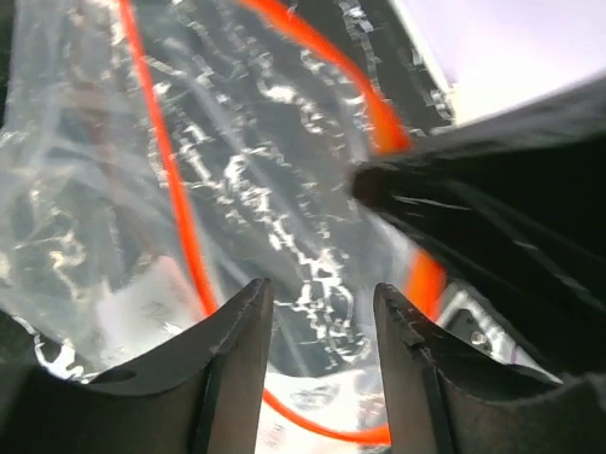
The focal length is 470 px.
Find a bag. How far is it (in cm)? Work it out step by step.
Pixel: (175, 150)
Opposite edges: (88, 365), (308, 26)
Size in the image = sqrt((308 - 88)**2 + (365 - 26)**2) = 404 px
Physical size ~ 32.8 cm
Distance from the camera = focal length * physical size / size in the image = 470 * 32.8 / 404 = 38.2 cm
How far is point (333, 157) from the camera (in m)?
0.430
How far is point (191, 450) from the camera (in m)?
0.066
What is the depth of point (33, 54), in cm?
30.1
